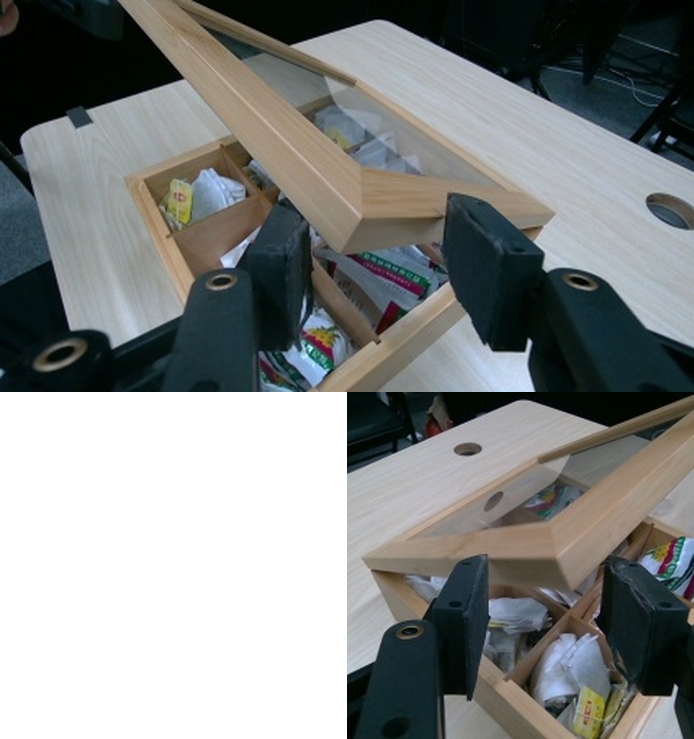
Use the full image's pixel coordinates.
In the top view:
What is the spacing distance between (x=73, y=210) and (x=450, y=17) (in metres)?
1.831

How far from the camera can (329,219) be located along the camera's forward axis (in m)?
0.083

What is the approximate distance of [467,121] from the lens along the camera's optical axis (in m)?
0.465

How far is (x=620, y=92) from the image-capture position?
5.553 feet

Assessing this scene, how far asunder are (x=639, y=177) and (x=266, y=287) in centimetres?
48.3

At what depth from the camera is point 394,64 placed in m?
0.563

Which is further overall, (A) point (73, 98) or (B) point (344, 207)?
(A) point (73, 98)

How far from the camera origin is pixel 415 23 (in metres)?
1.625

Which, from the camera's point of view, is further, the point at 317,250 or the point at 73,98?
the point at 73,98

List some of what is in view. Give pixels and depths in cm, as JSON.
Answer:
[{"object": "lid", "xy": [361, 199], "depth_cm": 8.3}]

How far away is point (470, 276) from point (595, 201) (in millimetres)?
378

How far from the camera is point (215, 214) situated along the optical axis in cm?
25.6

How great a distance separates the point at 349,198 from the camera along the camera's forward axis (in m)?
0.080

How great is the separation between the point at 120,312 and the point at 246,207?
136mm

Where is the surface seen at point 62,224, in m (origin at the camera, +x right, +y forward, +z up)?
(-0.273, 0.340, -0.028)

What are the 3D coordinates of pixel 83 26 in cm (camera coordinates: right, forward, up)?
(-14.5, 19.5, 9.4)

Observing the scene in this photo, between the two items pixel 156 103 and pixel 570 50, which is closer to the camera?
pixel 156 103

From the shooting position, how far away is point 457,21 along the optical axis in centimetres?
173.7
